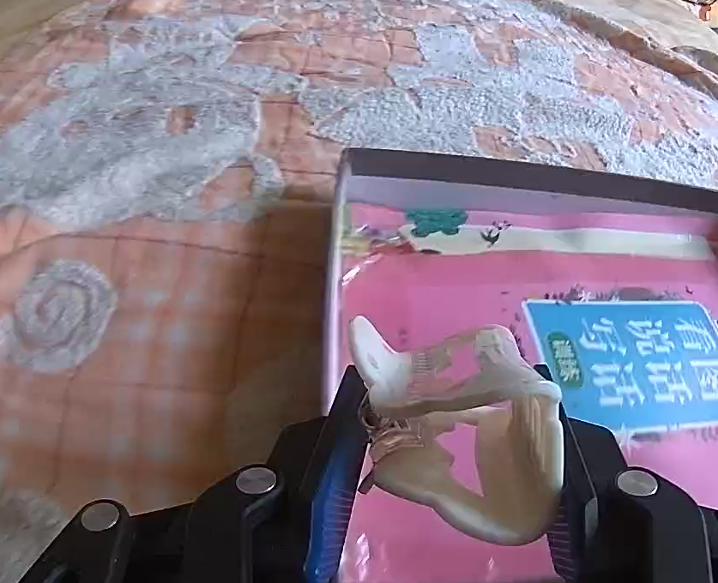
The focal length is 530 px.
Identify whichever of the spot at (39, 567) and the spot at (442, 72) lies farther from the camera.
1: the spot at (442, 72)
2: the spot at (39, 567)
1
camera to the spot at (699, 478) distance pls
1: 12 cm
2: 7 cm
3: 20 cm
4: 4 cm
3
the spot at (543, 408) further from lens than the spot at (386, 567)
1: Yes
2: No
2
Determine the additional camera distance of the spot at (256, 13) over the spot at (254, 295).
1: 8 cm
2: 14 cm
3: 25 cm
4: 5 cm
3
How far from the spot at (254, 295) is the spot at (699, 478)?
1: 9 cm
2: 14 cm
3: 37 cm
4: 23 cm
4
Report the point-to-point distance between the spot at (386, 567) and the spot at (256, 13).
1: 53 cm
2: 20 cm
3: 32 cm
1
